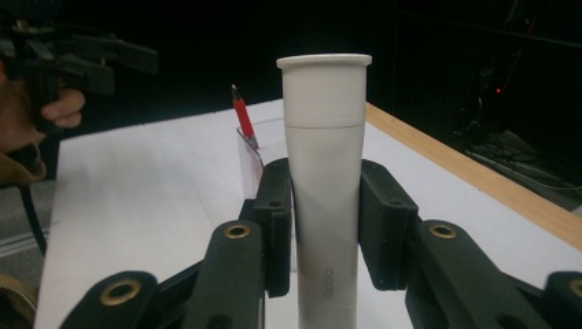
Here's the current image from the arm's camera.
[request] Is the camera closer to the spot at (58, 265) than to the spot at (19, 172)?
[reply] Yes
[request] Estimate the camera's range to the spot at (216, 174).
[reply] About 42.4cm
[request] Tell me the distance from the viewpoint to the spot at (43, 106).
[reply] About 30.6cm
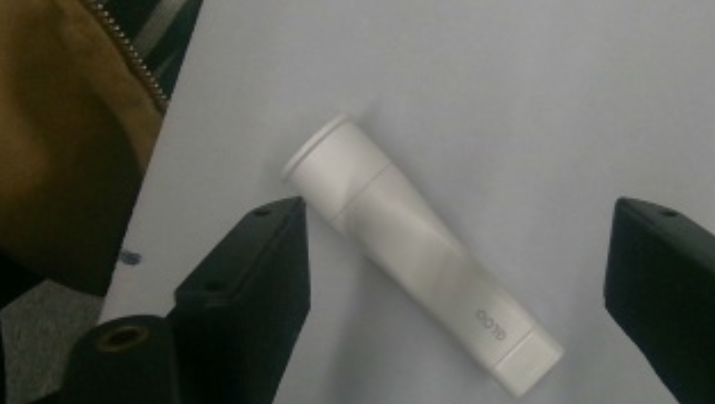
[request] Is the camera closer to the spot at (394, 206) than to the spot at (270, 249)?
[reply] No
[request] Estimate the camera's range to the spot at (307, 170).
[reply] About 13.2cm
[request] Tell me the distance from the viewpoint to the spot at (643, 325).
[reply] About 8.5cm
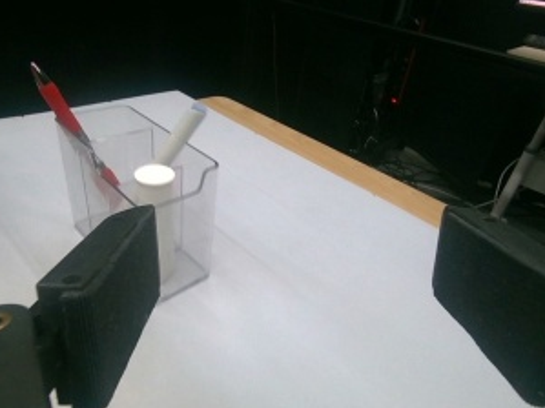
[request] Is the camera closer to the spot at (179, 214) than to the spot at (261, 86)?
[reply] Yes
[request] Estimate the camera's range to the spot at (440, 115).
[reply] About 196.7cm
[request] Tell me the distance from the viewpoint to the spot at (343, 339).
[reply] About 28.8cm
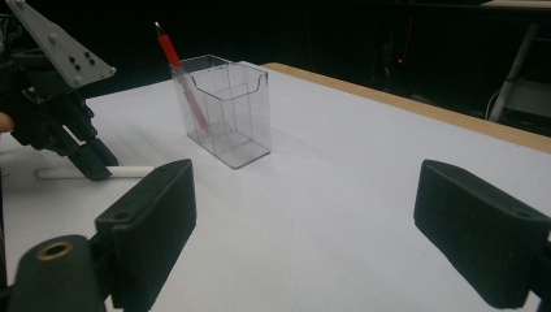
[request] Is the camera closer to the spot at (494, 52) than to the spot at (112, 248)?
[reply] No
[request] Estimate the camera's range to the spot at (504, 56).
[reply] About 153.1cm
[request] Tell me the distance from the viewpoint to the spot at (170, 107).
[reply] About 50.5cm
